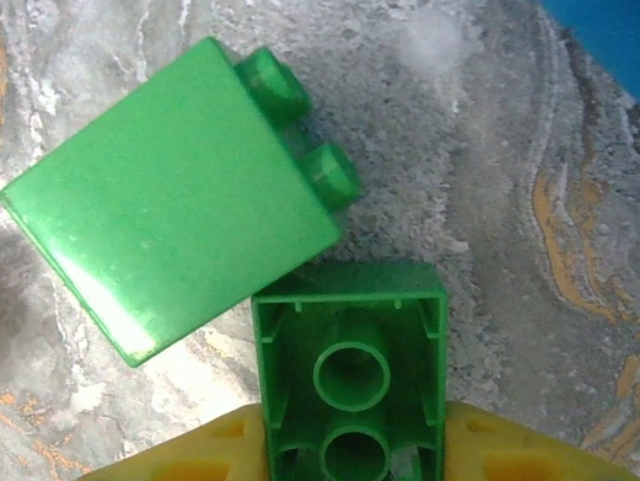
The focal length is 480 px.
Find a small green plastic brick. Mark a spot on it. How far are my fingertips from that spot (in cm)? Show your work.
Where the fingertips would meet: pixel (354, 430), depth: about 9.3 cm
Small green plastic brick: pixel (193, 196), depth: about 6.5 cm
Forward = object depth - fingertip depth = 6.5 - 9.3 = -2.8 cm
Right of the fingertips: about -2.2 cm
Down from the fingertips: about -4.3 cm
Total distance = sqrt(forward^2 + right^2 + down^2) = sqrt((-2.8)^2 + (-2.2)^2 + (-4.3)^2) = 5.6 cm
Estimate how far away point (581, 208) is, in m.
0.095
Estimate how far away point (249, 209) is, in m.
0.065
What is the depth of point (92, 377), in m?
0.108
